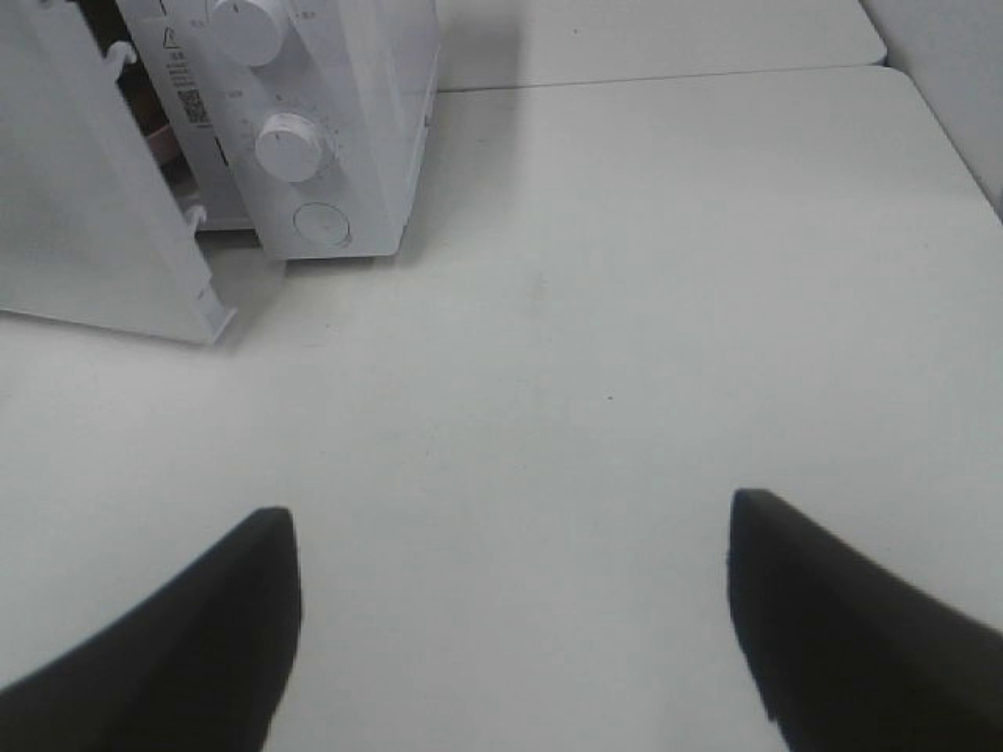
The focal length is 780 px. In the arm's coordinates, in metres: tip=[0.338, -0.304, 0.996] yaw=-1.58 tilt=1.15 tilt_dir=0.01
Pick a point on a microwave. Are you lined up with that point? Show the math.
Microwave: pixel (353, 94)
Where the gripper would land if it went straight down: below the image
Offset right in the image ≈ -0.084 m
Offset up in the image ≈ 0.354 m
Image right, in the arm's axes = (cos(yaw), sin(yaw)) = (cos(-1.58), sin(-1.58)) = (-0.009, -1.000)
Image up, in the arm's axes = (-sin(yaw), cos(yaw)) = (1.000, -0.009)
Move = offset right × image right + offset up × image up = -0.084 × (-0.009, -1.000) + 0.354 × (1.000, -0.009) = (0.355, 0.081) m
Goal = tip + move = (0.338, -0.304) + (0.355, 0.081) = (0.693, -0.223) m
Length of the move = √(0.355² + 0.081²) = 0.364 m
Lined up (within 0.02 m)? 0.364 ≥ 0.02, so no
